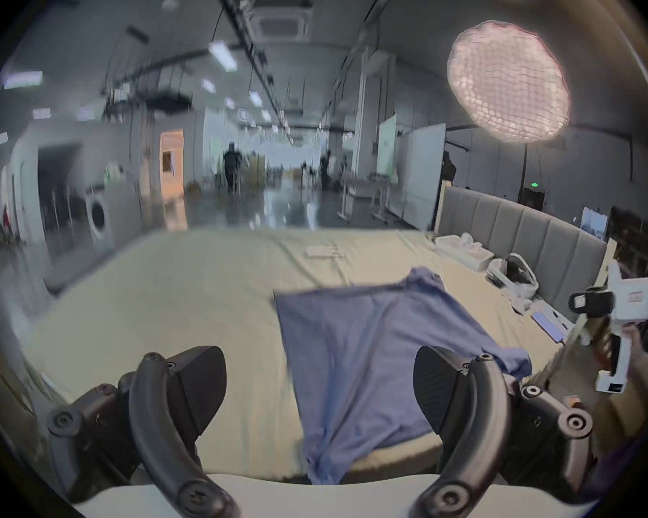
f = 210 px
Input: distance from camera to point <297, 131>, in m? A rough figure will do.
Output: 6.2m
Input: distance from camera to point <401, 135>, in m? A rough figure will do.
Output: 3.7m
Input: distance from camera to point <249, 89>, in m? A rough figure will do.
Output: 5.2m
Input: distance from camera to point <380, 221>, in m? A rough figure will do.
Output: 3.8m
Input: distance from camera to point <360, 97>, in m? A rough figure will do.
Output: 4.9m
